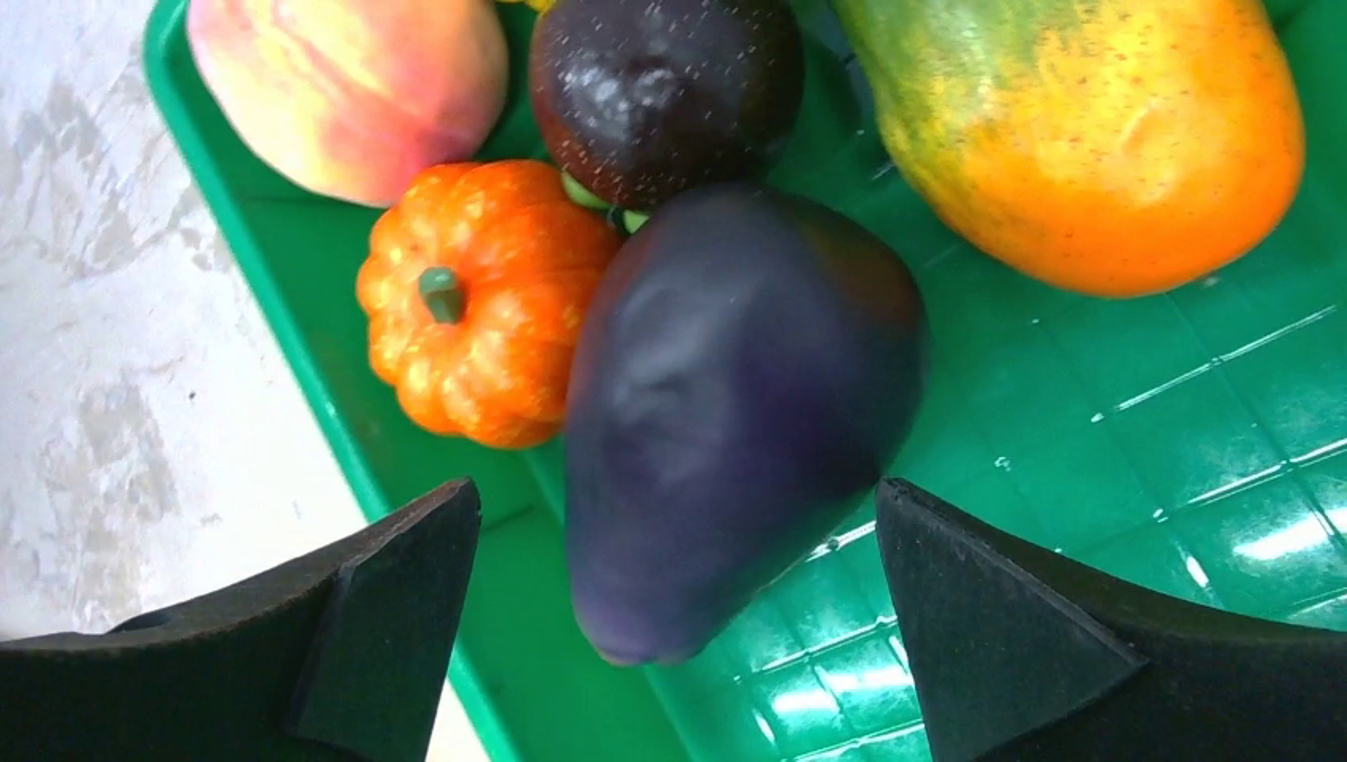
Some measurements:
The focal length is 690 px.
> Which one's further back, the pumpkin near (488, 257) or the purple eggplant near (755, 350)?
the pumpkin
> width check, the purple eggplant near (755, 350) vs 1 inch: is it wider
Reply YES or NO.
YES
